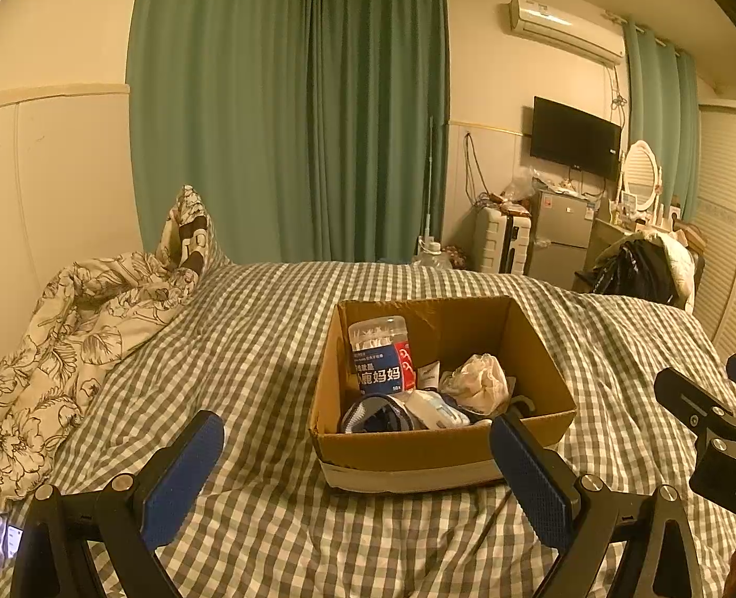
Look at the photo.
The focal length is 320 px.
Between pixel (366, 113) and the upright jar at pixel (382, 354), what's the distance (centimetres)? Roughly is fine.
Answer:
191
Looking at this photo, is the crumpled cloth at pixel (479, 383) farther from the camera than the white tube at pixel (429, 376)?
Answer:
nope
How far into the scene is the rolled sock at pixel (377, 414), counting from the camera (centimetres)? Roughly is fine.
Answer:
23
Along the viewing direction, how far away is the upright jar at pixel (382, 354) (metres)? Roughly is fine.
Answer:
0.31
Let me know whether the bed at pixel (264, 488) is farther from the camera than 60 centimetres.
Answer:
nope
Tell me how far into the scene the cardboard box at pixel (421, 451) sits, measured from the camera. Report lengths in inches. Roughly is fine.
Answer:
8
